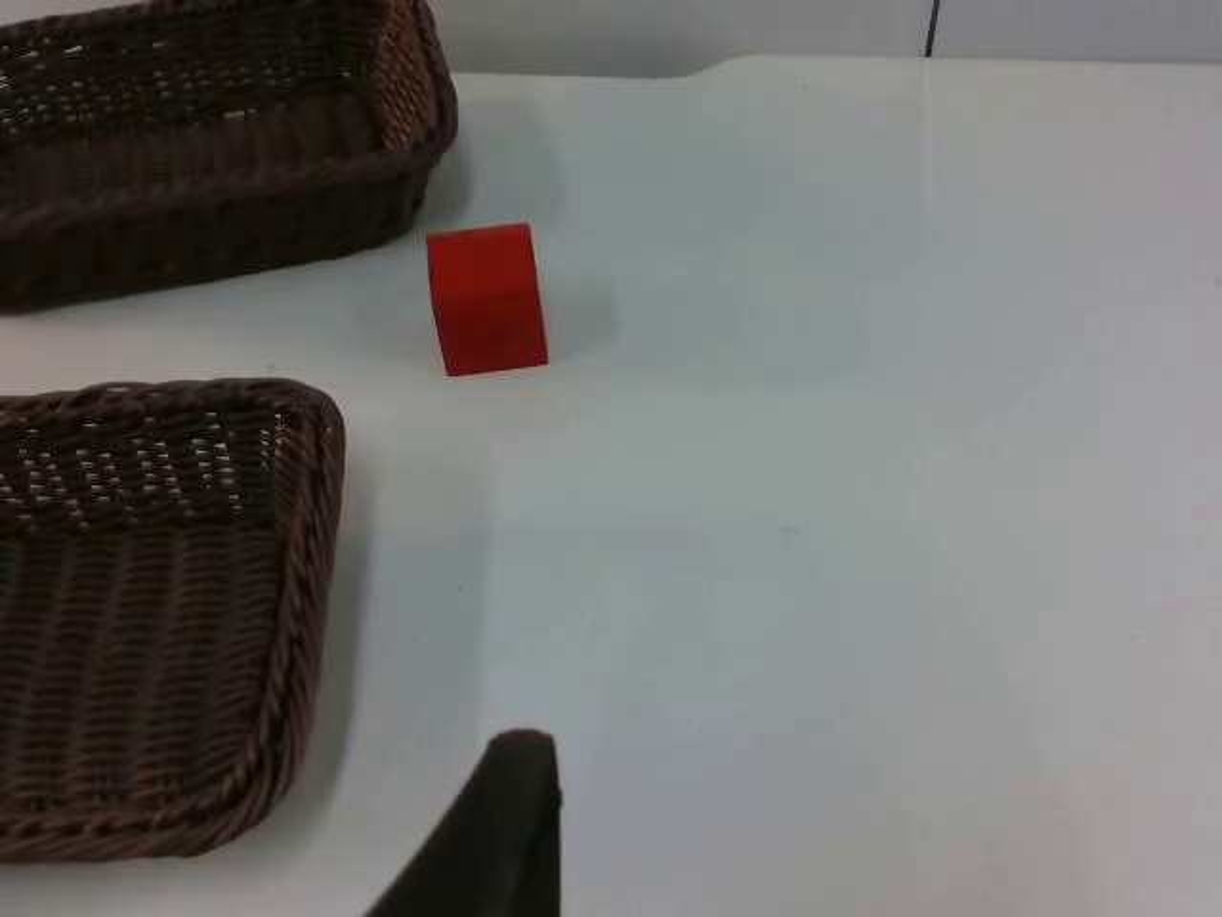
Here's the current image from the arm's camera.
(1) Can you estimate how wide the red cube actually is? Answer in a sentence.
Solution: From the image, the width of the red cube is estimated at 49 millimetres.
